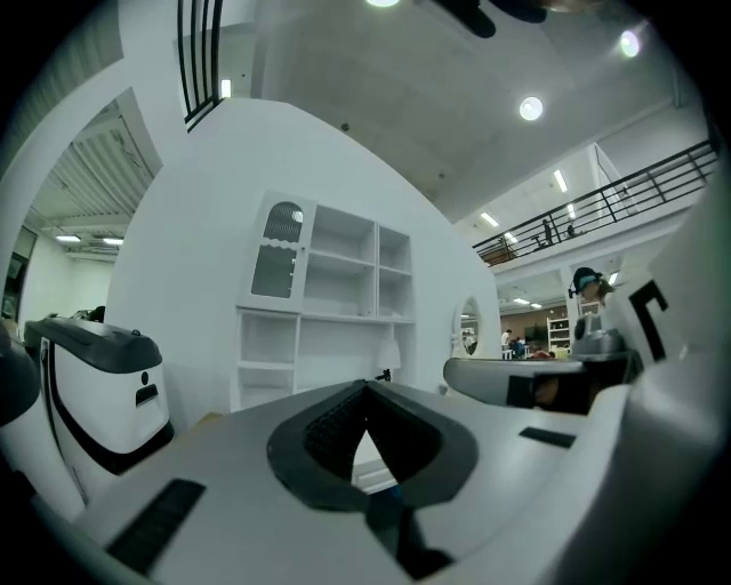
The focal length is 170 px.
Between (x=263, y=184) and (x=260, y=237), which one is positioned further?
(x=263, y=184)

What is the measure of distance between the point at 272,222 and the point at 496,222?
626.6 centimetres

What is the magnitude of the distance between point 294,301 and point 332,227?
2.086 feet

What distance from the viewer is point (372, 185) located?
1565 mm

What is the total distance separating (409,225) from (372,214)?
0.411m

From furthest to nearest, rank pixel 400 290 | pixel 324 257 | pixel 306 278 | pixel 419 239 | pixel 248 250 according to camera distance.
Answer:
pixel 419 239 → pixel 400 290 → pixel 306 278 → pixel 324 257 → pixel 248 250

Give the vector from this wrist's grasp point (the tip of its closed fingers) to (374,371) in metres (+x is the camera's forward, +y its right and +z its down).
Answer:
(1.038, 0.059, 0.499)

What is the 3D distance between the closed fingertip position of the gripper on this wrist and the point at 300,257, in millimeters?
830

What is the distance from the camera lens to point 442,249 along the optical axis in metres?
1.774

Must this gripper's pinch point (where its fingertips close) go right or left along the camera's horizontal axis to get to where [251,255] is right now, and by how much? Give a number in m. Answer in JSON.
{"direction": "left", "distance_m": 0.548}

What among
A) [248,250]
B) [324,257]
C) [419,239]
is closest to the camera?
[248,250]

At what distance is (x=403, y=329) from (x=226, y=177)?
177.6cm

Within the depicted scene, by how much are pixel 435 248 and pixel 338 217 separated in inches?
44.68

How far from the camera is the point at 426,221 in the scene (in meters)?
1.790

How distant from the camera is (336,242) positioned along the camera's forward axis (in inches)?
48.10

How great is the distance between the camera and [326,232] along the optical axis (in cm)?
120.0

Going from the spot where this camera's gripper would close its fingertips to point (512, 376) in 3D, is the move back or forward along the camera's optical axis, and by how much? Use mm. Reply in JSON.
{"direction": "back", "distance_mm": 37}

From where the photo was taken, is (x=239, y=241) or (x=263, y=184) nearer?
(x=239, y=241)

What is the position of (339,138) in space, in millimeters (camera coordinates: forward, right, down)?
(1594, -286, -1793)

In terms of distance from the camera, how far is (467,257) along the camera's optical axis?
2009mm

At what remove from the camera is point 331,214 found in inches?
40.62

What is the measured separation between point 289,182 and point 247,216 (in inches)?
18.06

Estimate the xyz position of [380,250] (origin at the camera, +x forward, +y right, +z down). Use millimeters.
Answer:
(1348, 131, -340)

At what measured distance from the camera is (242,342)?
2.451ft

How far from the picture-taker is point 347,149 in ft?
5.203

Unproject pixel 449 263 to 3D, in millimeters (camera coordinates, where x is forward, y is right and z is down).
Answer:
(1768, 932, -330)

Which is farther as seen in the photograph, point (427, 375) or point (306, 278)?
point (427, 375)
